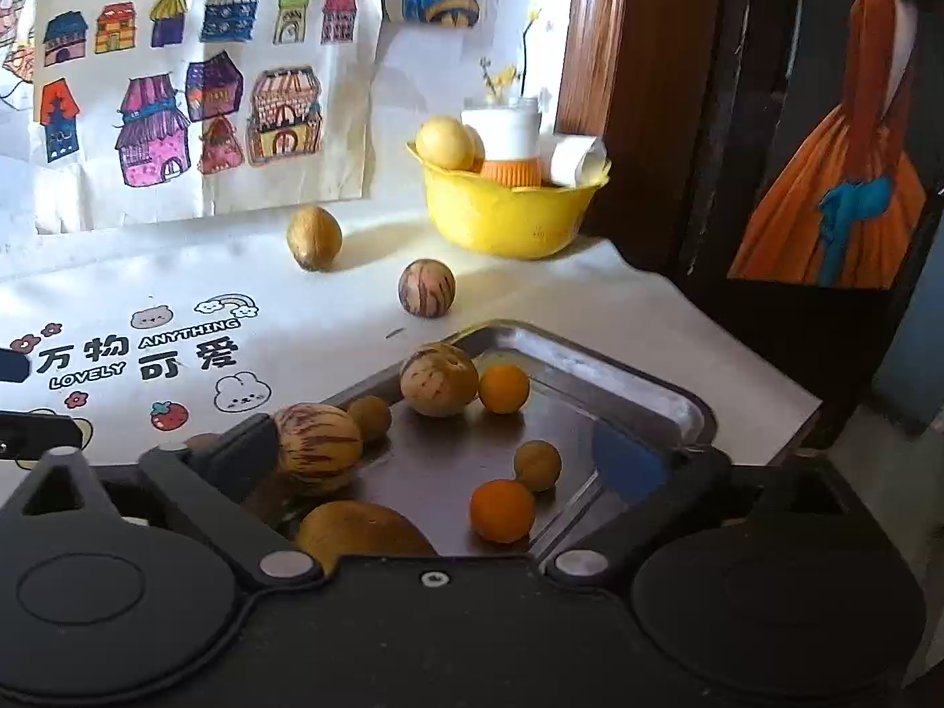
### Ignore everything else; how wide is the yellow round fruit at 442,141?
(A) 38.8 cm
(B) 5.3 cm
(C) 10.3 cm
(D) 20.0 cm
B

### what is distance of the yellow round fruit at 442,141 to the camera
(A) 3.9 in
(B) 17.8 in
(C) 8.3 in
B

